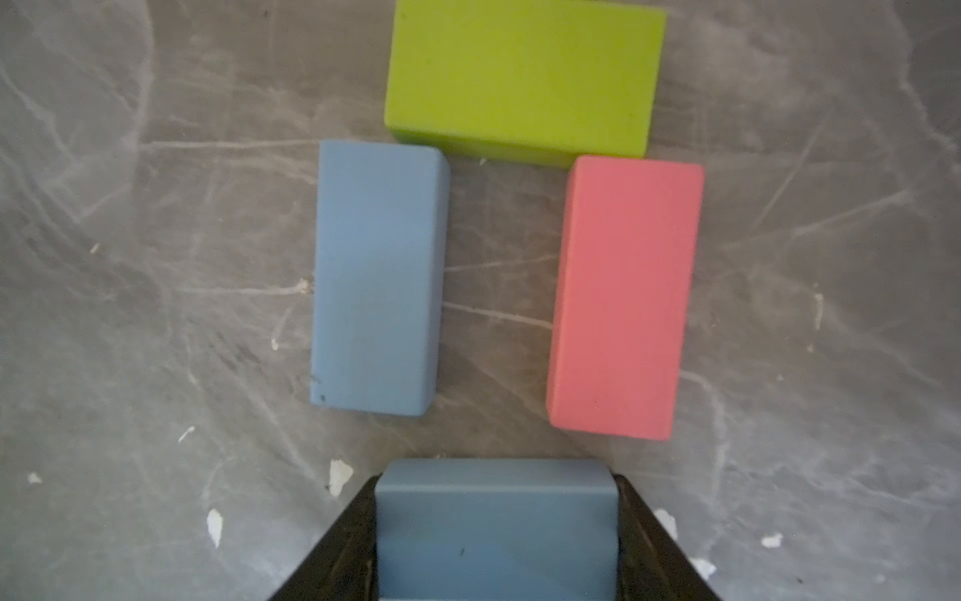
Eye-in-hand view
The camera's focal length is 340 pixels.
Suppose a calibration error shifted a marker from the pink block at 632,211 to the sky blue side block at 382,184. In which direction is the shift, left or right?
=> left
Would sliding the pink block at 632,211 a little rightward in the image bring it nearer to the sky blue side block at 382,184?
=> no
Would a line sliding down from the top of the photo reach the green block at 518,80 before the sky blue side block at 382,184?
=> yes
